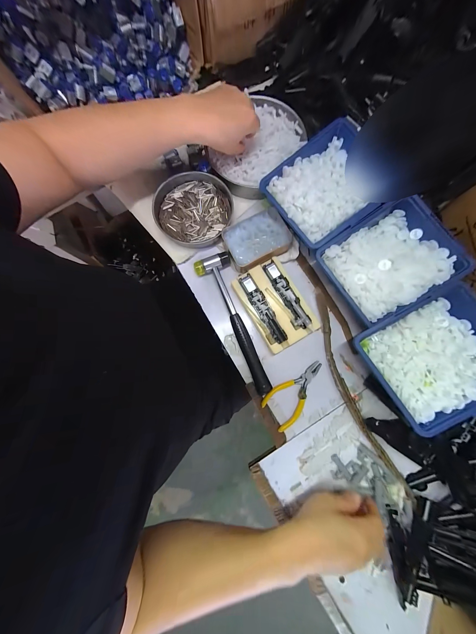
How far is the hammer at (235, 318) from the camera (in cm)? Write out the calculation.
Opposite edges: (206, 257), (271, 388)
True span parallel to the image plane ≈ 23.6 cm
Span in the image = √((271 − 206)² + (388 − 257)²) = 146 px
Focal length ≈ 200 px
Depth = focal length × true span / span in the image = 200 × 23.6 / 146 = 32.3 cm
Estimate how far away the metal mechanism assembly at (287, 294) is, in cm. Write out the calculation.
Opposite edges: (268, 262), (307, 328)
True span parallel to the image plane ≈ 12.3 cm
Span in the image = √((307 − 268)² + (328 − 262)²) = 77 px
Depth = focal length × true span / span in the image = 200 × 12.3 / 77 = 31.9 cm
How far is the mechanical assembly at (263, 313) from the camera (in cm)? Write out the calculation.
Opposite edges: (243, 276), (283, 342)
True span parallel to the image plane ≈ 12.2 cm
Span in the image = √((283 − 243)² + (342 − 276)²) = 77 px
Depth = focal length × true span / span in the image = 200 × 12.2 / 77 = 31.7 cm
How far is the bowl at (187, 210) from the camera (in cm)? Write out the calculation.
Opposite edges: (152, 210), (233, 210)
True span parallel to the image plane ≈ 14.3 cm
Span in the image = 233 − 152 = 81 px
Depth = focal length × true span / span in the image = 200 × 14.3 / 81 = 35.3 cm
